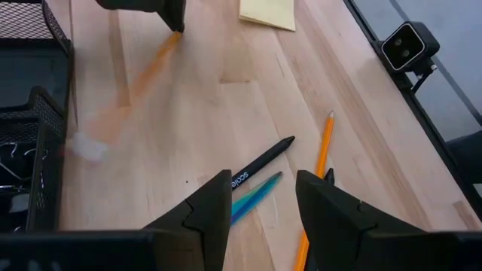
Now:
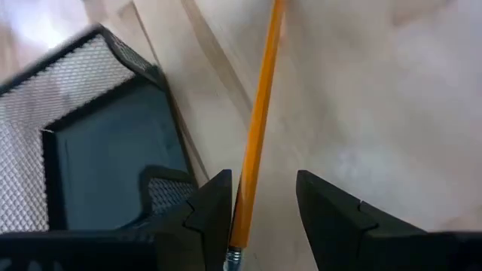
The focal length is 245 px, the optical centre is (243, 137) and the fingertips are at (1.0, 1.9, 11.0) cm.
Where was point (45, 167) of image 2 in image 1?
out of view
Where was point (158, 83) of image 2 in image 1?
[67, 52]
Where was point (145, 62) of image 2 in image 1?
[63, 34]
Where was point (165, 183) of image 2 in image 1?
[45, 104]
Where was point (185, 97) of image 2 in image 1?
[83, 69]
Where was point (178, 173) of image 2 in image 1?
[56, 105]
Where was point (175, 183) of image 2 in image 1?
[51, 108]
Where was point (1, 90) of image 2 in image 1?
out of view
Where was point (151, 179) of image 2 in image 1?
[37, 95]
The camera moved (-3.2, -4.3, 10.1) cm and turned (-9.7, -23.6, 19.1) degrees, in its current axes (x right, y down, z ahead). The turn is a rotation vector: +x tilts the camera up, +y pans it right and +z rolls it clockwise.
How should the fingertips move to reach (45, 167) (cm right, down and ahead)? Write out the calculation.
Match in image 1: out of view, so can't triangulate
Depth by eye ~ 17.0 cm
Right of the camera ~ -13.9 cm
Down from the camera ~ 2.1 cm
Offset = (right, down, depth) - fingertips = (-13.9, 2.1, 17.0) - (1.0, 1.9, 11.0) = (-14.9, 0.2, 6.0) cm
Between the fingers? no
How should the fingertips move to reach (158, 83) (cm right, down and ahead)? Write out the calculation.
Match in image 1: (67, 52)
Lens distortion: small
Corrected for the turn = (67, 52) rotated by (9.7, 23.6, -19.1) degrees = (164, 64)
Parallax in y = 64 - 83 = -19 px
Pixels from centre = 64 - 137 = -73 px
Depth = (focal length * move down - pixels from centre * move ahead) / parallax = (245 * (-4.3) - (-73) * 10.1) / (-19) = (-1053.5 - (-737.3)) / (-19) = -316.2 / (-19) = 16.6 cm
Right of the camera = (x - centre x) * depth / focal length = (158 - 243) * 16.6 / 245 = -5.8 cm
Down from the camera = (y - centre y) * depth / focal length = (83 - 137) * 16.6 / 245 = -3.7 cm
Offset = (right, down, depth) - fingertips = (-5.8, -3.7, 16.6) - (1.0, 1.9, 11.0) = (-6.8, -5.6, 5.6) cm
Between the fingers? no
